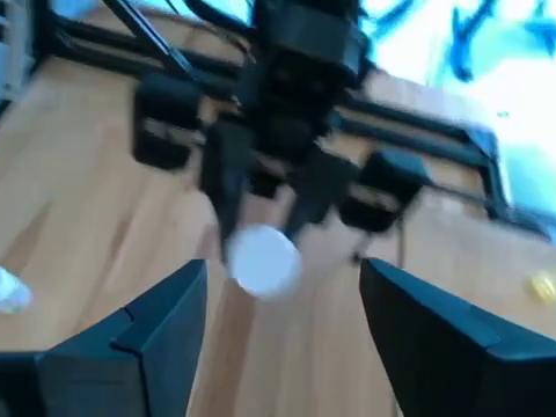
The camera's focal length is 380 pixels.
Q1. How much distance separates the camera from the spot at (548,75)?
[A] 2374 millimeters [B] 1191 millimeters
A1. [A] 2374 millimeters

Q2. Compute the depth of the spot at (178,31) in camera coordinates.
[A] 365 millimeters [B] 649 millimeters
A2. [B] 649 millimeters

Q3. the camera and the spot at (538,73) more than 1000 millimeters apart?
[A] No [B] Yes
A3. [B] Yes

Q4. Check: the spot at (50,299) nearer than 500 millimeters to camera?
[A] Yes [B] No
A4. [A] Yes

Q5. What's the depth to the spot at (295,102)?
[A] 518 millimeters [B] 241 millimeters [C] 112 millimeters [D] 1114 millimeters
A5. [B] 241 millimeters

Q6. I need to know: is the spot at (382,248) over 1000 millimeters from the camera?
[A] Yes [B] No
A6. [B] No

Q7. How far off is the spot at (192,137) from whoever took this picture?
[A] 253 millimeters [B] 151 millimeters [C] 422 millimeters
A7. [A] 253 millimeters

